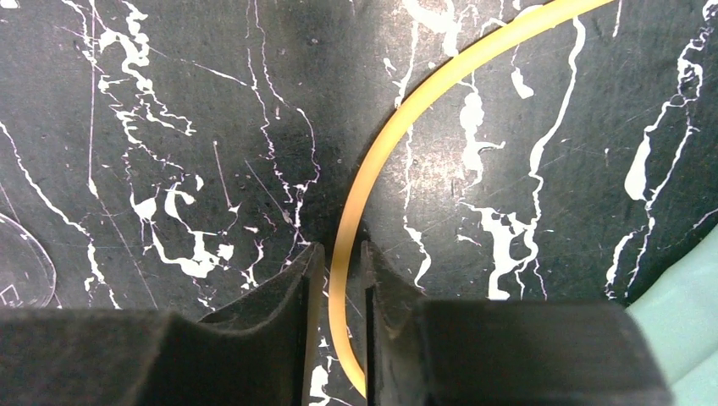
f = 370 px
Q1. How do the point at (54, 257) and the tan rubber tubing located at (449, 76) compare, which is closer to the camera?
A1. Closer: the tan rubber tubing located at (449, 76)

Q2. Can you tell how far the point at (354, 19) is from the camera in centimeters?
A2. That's 11.8 centimeters.

Q3. Depth comparison between the point at (243, 372) and the point at (306, 328): which is farther?
A3. The more distant is the point at (306, 328).

Q4. quick q: the point at (118, 96) under 9 centimeters from the cam? (yes/no)
A4. No

